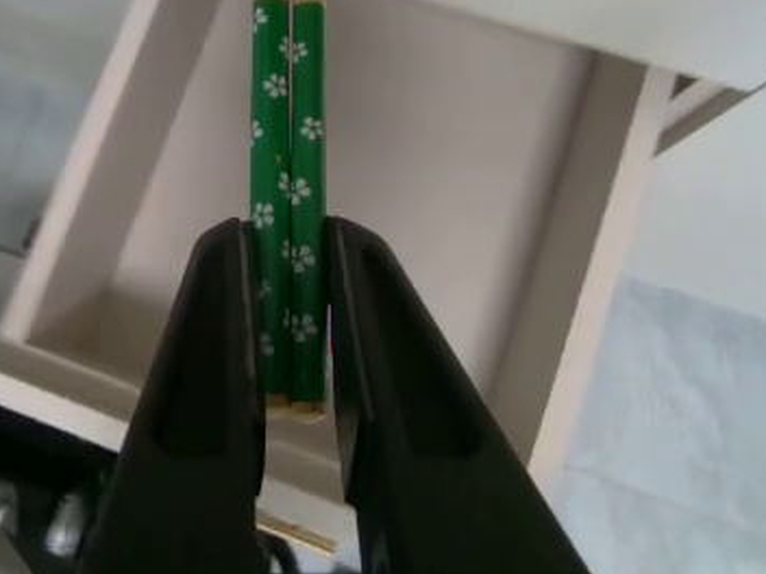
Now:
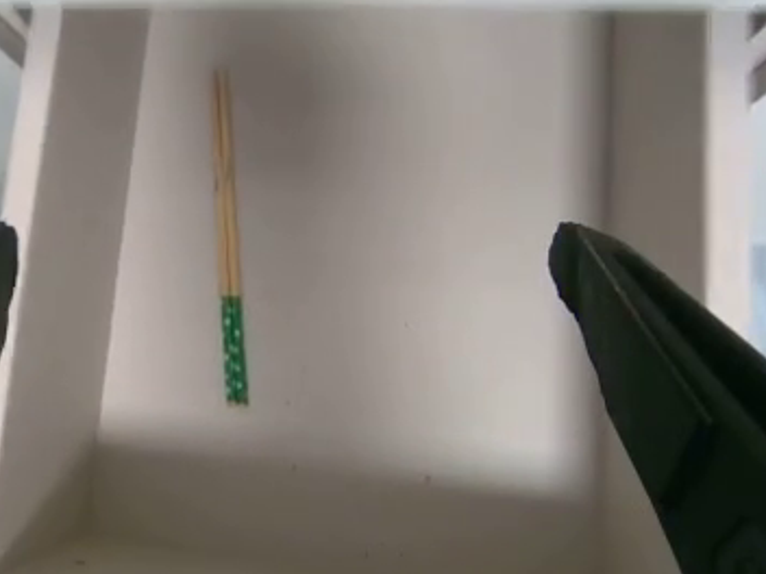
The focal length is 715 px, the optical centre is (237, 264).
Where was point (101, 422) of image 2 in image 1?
[117, 272]
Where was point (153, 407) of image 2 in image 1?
[160, 274]
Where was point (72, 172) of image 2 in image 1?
[154, 68]
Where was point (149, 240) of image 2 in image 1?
[189, 143]
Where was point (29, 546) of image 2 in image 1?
[55, 335]
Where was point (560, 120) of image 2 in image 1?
[534, 133]
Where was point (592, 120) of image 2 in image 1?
[558, 140]
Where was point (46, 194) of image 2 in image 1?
[134, 77]
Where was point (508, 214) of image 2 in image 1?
[474, 195]
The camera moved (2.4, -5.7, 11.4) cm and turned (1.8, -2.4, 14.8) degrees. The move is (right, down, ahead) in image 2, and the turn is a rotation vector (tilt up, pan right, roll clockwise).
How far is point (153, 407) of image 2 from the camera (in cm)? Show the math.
Match in image 1: (160, 274)
Lens distortion: small
Corrected for the turn = (160, 274) rotated by (-1.8, 2.4, -14.8) degrees = (198, 312)
Disparity in y = 312 - 407 = -95 px
Pixels from centre = 312 - 264 = 48 px
Depth = (focal length * move down - pixels from centre * move ahead) / disparity = (715 * (-5.7) - 48 * 11.4) / (-95) = (-4075.5 - 547.2) / (-95) = -4622.7 / (-95) = 48.7 cm
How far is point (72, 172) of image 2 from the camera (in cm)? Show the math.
Match in image 1: (154, 68)
Lens distortion: small
Corrected for the turn = (154, 68) rotated by (-1.8, 2.4, -14.8) degrees = (141, 116)
Disparity in x = 141 - 72 = 69 px
Pixels from centre = 141 - 237 = -96 px
Depth = (focal length * move right - pixels from centre * move ahead) / disparity = (715 * 2.4 - (-96) * 11.4) / 69 = (1716 - (-1094.4)) / 69 = 2810.4 / 69 = 40.7 cm
